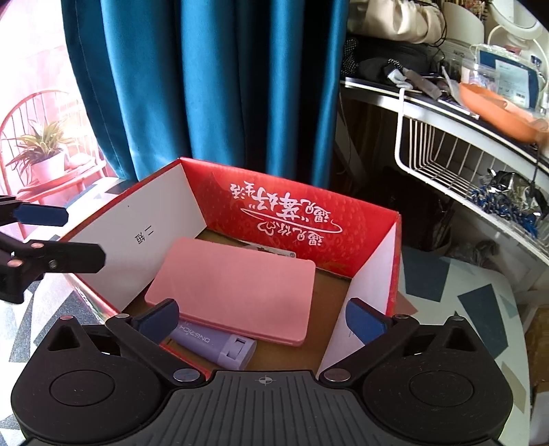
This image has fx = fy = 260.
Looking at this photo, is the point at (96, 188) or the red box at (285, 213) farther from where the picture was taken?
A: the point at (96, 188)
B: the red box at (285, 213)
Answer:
A
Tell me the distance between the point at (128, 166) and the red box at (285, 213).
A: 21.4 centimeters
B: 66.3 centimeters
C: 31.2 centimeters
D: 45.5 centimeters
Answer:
D
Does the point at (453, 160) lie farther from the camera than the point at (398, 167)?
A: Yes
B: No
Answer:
B
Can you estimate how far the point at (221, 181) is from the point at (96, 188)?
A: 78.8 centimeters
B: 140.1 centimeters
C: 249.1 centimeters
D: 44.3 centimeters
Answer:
D
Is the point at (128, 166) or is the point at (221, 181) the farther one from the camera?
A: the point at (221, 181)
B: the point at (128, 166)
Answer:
B
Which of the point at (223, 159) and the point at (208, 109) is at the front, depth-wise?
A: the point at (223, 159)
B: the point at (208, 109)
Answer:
B
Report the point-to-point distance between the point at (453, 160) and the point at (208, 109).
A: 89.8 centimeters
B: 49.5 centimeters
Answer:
B
